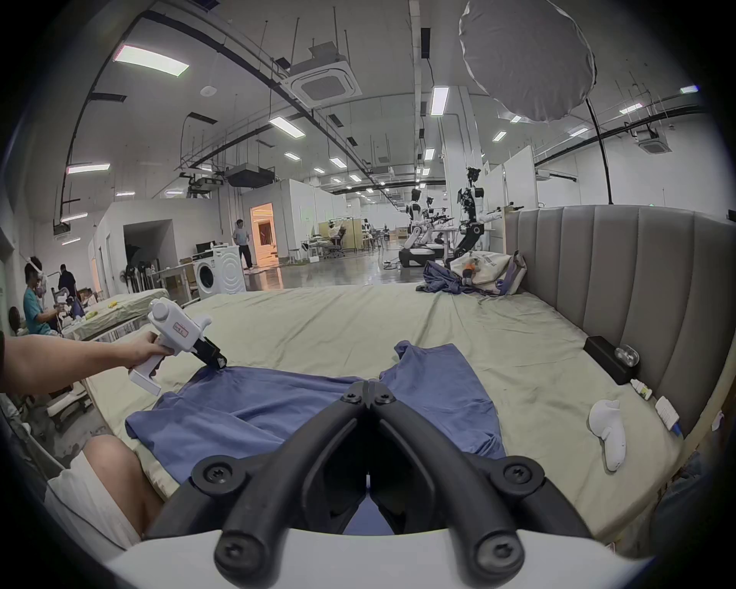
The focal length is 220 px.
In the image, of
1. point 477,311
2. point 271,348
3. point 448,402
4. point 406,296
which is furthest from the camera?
point 406,296

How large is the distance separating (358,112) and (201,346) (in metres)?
7.822

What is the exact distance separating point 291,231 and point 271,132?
346.7 centimetres

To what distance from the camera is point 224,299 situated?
120.3cm

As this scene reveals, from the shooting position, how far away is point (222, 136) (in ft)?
14.818

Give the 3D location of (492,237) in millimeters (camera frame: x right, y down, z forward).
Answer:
(2397, -1098, 3670)

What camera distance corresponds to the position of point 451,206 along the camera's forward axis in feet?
17.443

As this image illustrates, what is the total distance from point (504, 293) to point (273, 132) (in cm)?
768.2

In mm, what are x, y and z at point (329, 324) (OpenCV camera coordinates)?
(-123, 96, 697)

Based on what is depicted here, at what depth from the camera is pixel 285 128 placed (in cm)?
370.6

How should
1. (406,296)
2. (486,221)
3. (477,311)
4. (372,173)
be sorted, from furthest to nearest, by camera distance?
(372,173) > (486,221) > (406,296) > (477,311)

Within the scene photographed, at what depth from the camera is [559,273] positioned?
0.534 meters

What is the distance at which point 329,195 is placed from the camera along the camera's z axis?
7609 mm

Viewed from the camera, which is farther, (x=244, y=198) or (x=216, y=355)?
(x=244, y=198)

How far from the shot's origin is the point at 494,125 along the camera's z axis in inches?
194.88

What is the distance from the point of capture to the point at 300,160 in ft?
22.556

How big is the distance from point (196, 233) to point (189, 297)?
4626 millimetres

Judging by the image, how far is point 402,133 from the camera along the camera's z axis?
21.079ft

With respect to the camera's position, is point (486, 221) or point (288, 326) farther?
point (486, 221)

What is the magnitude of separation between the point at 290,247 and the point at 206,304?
6.453 m

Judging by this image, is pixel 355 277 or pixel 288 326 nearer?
pixel 288 326

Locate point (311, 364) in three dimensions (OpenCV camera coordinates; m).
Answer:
(-0.131, 0.160, 0.478)

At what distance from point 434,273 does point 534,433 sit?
2.898ft
